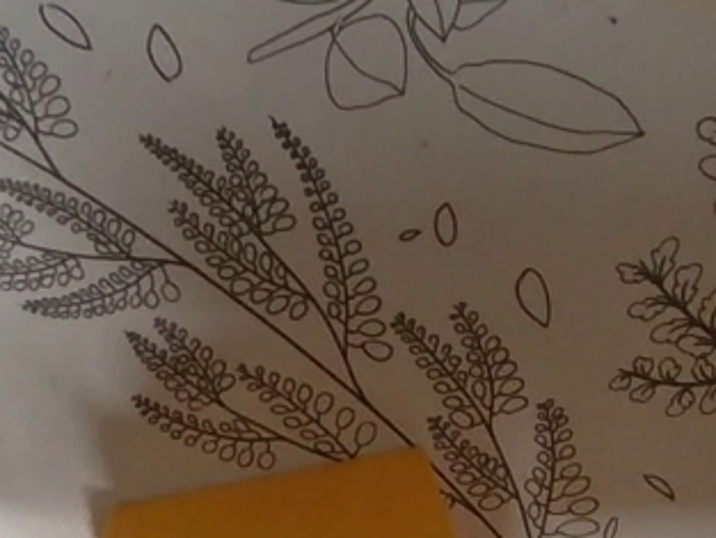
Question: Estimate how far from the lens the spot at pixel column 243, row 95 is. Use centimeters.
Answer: 9.2 cm

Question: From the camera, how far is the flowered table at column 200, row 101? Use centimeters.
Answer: 9.2 cm

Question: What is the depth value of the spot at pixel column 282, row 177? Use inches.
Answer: 3.7 in

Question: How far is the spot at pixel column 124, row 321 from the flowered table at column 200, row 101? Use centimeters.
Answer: 2.6 cm

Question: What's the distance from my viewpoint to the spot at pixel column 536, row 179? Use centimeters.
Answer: 9.8 cm

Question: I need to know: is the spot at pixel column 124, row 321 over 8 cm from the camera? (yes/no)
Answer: yes

